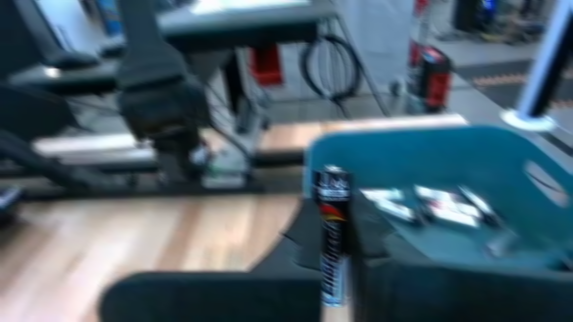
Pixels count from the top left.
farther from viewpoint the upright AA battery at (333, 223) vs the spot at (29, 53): the spot at (29, 53)
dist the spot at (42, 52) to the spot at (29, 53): 129 mm
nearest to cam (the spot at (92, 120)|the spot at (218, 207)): the spot at (218, 207)
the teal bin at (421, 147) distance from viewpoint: 308 mm
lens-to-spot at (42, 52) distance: 2229 mm
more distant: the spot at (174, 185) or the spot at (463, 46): the spot at (463, 46)
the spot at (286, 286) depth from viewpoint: 34 mm
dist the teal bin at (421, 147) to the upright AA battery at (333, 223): 261 mm
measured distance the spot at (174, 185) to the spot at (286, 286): 363 mm
